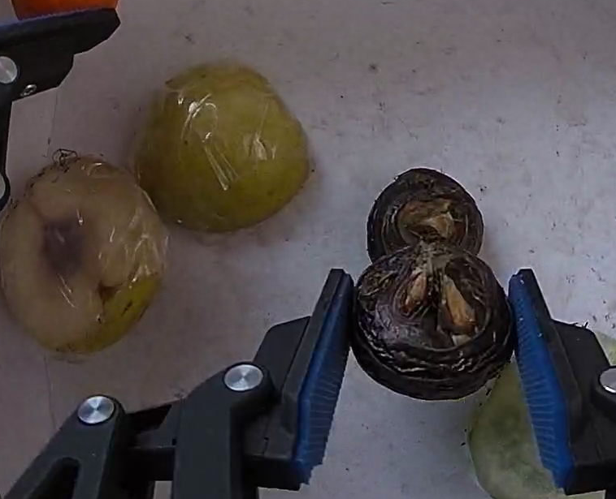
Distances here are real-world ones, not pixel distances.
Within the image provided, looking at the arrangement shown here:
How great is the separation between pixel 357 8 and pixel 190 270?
121mm

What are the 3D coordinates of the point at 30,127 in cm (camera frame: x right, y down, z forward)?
(-11.9, -4.3, 18.3)

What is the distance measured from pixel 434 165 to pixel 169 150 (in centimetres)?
9.2

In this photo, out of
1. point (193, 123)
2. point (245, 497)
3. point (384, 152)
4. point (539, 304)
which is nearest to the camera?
point (245, 497)

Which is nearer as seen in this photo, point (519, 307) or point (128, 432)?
point (128, 432)

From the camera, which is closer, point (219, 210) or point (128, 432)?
point (128, 432)

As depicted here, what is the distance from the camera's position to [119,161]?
0.600 feet

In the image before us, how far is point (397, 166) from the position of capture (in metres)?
0.174

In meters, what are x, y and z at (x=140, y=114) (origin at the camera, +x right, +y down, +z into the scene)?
(-0.068, -0.049, 0.185)

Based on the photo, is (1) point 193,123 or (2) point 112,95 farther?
(2) point 112,95

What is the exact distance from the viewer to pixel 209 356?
17.1 centimetres

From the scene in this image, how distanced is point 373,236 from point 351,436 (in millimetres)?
69

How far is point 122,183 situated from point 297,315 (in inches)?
2.81

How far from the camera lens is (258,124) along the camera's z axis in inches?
6.16

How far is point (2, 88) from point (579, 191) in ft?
0.610

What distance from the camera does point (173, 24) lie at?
191mm

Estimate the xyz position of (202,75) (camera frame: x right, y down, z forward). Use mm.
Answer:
(-37, -56, 160)

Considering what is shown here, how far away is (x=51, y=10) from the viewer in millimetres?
117

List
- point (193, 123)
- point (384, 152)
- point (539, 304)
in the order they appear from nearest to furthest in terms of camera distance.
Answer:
point (539, 304), point (193, 123), point (384, 152)

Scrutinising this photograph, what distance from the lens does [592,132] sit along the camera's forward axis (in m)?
0.168

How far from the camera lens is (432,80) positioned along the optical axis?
177mm

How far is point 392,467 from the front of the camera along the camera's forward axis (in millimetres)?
160

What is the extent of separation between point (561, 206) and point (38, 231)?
184 millimetres
